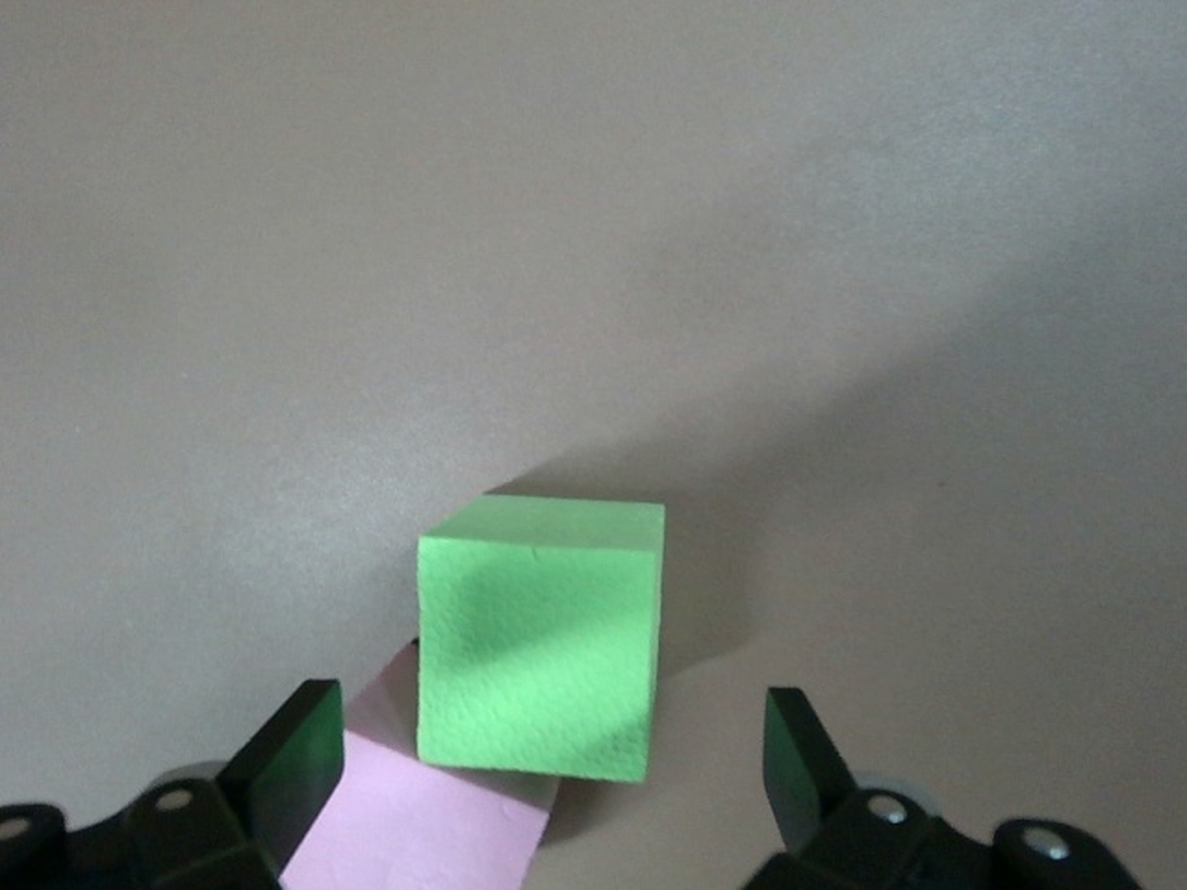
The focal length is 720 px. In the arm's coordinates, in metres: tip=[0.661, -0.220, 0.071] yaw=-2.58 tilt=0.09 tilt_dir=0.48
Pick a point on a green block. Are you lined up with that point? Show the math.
Green block: pixel (544, 640)
Spot straight below the gripper: (563, 695)
Offset right in the image: about -0.005 m
Offset up in the image: about 0.015 m
Image right, in the arm's axes = (cos(yaw), sin(yaw)) = (cos(-2.58), sin(-2.58)) = (-0.846, -0.533)
Image up, in the arm's axes = (-sin(yaw), cos(yaw)) = (0.533, -0.846)
Move = offset right * image right + offset up * image up = -0.005 * (-0.846, -0.533) + 0.015 * (0.533, -0.846) = (0.012, -0.010) m
Goal = tip + move = (0.661, -0.220) + (0.012, -0.010) = (0.673, -0.230) m
Length of the move = sqrt(0.012^2 + (-0.010)^2) = 0.016 m
Lined up (within 0.02 m)? 0.016 < 0.02, so yes
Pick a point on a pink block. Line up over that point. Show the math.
Pink block: pixel (436, 826)
Spot straight below the gripper: (563, 695)
Offset right in the image: about -0.035 m
Offset up in the image: about -0.036 m
Image right, in the arm's axes = (cos(yaw), sin(yaw)) = (cos(-2.58), sin(-2.58)) = (-0.846, -0.533)
Image up, in the arm's axes = (-sin(yaw), cos(yaw)) = (0.533, -0.846)
Move = offset right * image right + offset up * image up = -0.035 * (-0.846, -0.533) + (-0.036) * (0.533, -0.846) = (0.010, 0.049) m
Goal = tip + move = (0.661, -0.220) + (0.010, 0.049) = (0.671, -0.171) m
Length of the move = sqrt(0.010^2 + 0.049^2) = 0.050 m
Already lined up (within 0.02 m)? 0.050 >= 0.02, so no
